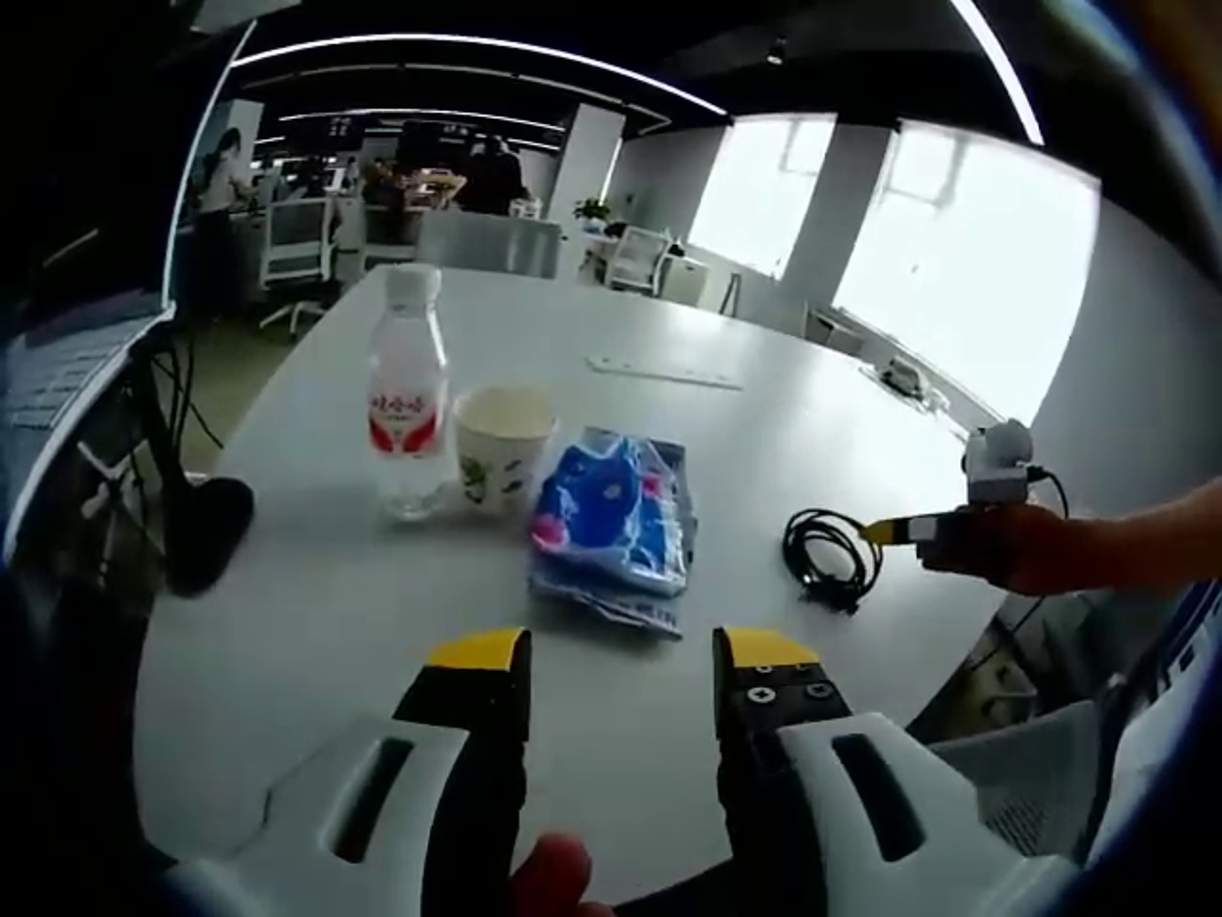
Can you estimate how long the paper cup is?
3.7 in
Give me the range from the camera to the blue snack packet.
11.9 in
Give me the direct distance from the blue snack packet seen at (611, 512) to the flat white strip seen at (659, 369).
15.7 in
Roughly how far is the white round table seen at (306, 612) from the paper cup seen at (501, 444) in the actual scene?
6.7 in
